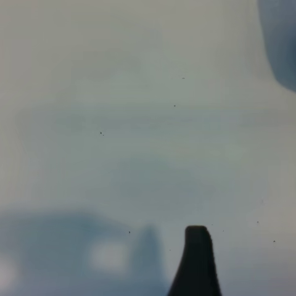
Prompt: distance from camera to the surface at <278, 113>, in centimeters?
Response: The surface at <278, 113> sits about 28.8 centimeters away.

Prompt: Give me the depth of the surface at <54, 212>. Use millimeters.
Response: The depth is 240 millimeters.

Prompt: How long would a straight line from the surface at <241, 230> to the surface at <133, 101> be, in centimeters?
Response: I'd say 14.1 centimeters.

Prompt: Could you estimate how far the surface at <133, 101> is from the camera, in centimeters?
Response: The surface at <133, 101> sits about 28.8 centimeters away.

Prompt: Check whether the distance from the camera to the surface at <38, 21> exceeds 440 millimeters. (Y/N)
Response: N

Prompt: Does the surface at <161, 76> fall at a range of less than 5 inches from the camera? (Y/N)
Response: N

